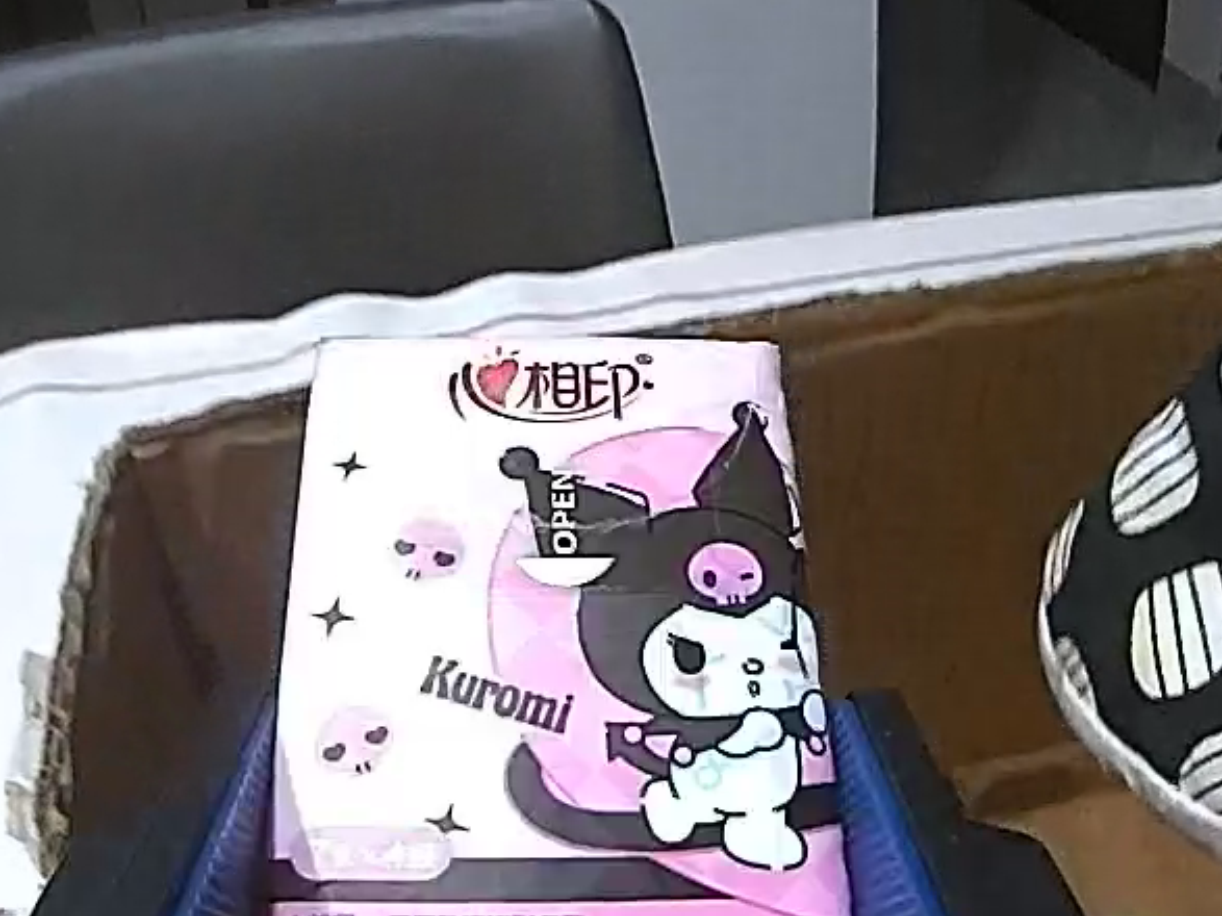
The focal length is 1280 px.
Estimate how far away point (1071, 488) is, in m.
0.243
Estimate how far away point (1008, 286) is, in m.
0.219
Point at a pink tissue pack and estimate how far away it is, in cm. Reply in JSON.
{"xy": [552, 783], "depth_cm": 10.6}
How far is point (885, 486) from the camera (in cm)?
23.2
